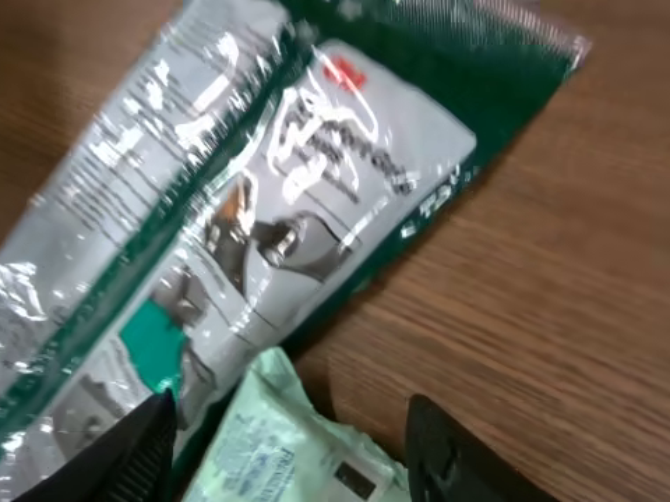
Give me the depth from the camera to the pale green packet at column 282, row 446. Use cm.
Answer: That's 13.3 centimeters.
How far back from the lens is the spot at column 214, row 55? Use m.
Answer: 0.174 meters.
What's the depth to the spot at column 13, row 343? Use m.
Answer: About 0.176 meters.
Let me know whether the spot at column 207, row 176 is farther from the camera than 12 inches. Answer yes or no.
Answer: No.
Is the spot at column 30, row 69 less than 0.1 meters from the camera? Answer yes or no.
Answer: No.
